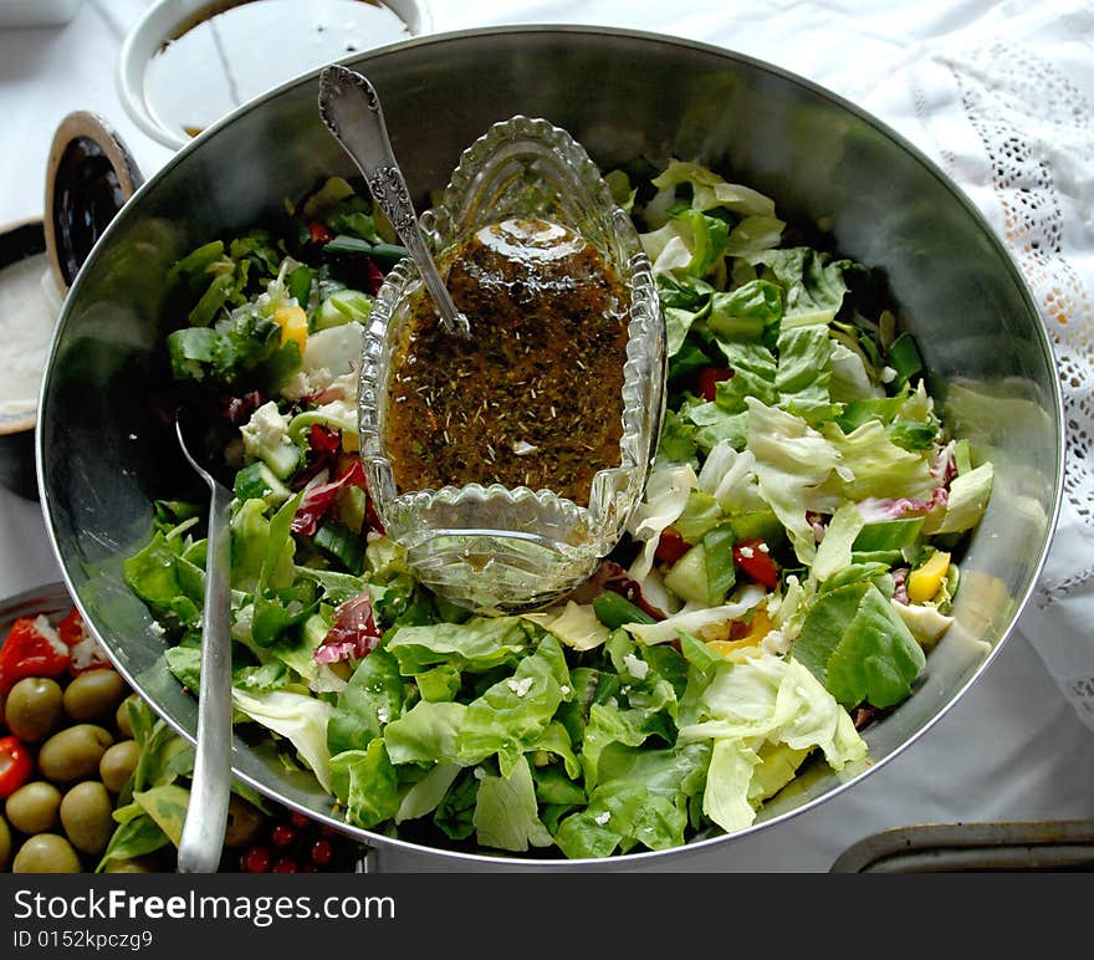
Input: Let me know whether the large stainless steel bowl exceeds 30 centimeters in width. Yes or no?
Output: Yes.
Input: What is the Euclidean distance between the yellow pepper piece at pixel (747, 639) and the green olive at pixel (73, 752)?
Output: Around 26.1 centimeters, point to point.
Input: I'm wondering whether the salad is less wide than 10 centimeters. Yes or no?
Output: No.
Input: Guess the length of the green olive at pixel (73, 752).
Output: Maybe 3.0 centimeters.
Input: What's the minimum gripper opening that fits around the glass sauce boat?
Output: Around 10.8 centimeters across.
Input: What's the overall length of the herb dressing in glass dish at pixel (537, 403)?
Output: It's 17.8 centimeters long.
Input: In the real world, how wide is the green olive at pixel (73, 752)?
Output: The green olive at pixel (73, 752): about 2.1 centimeters.
